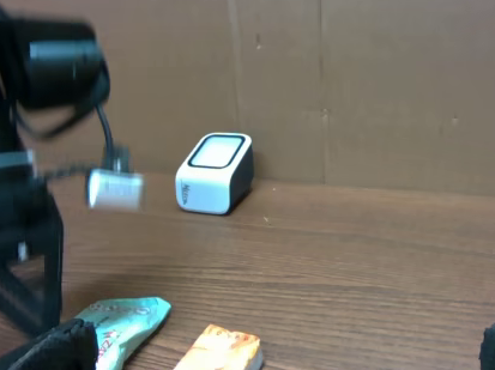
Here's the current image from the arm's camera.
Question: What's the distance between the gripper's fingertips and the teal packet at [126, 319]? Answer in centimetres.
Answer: About 29.7cm

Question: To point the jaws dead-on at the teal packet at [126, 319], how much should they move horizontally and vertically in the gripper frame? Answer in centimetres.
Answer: 15.2cm left, 16.7cm down

